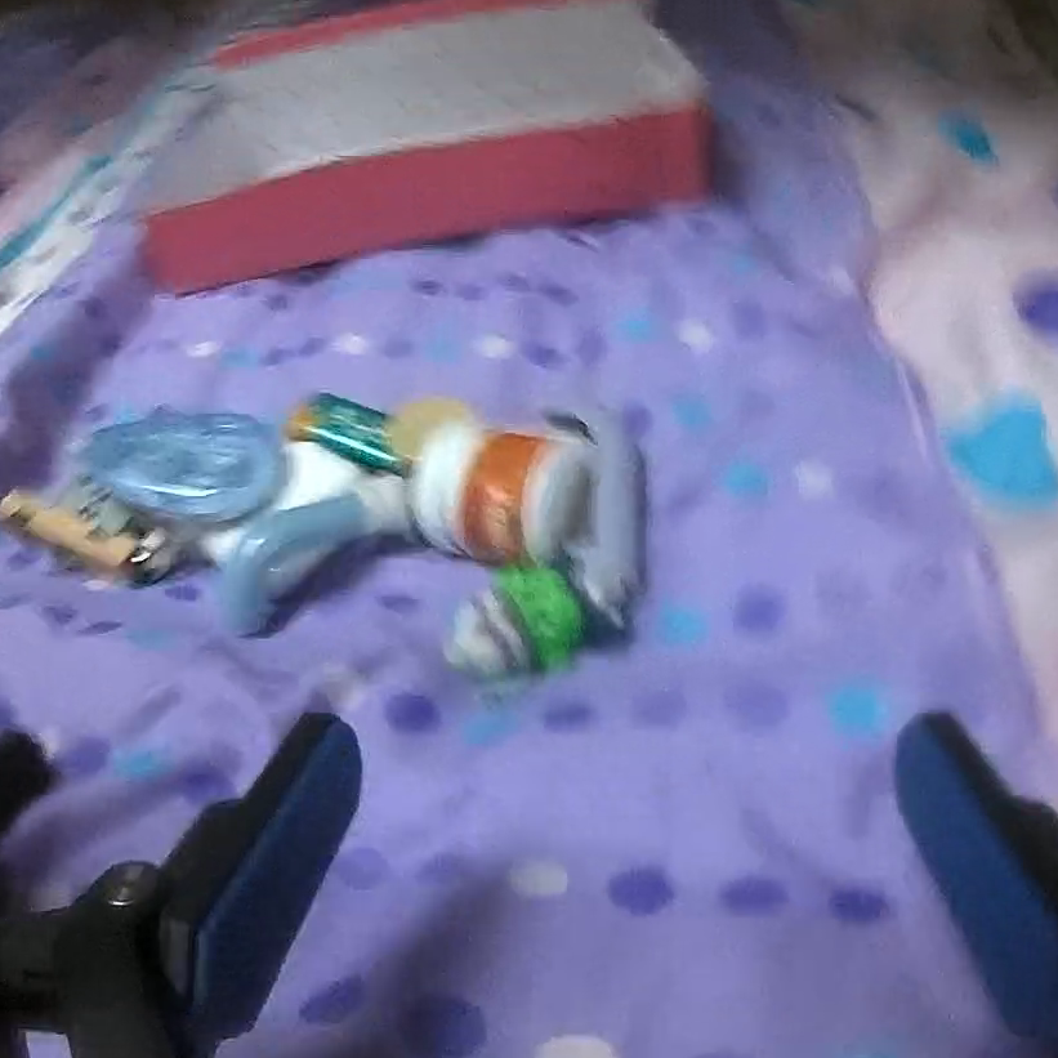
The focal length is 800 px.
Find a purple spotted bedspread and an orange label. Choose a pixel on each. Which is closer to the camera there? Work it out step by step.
Purple spotted bedspread: at (625, 1022), depth ≈ 10.5 cm
Orange label: at (489, 521), depth ≈ 19.3 cm
Compare the depths: 10.5 < 19.3
Answer: purple spotted bedspread
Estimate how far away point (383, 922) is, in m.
0.124
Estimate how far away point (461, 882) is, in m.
0.131
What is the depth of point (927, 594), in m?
0.157
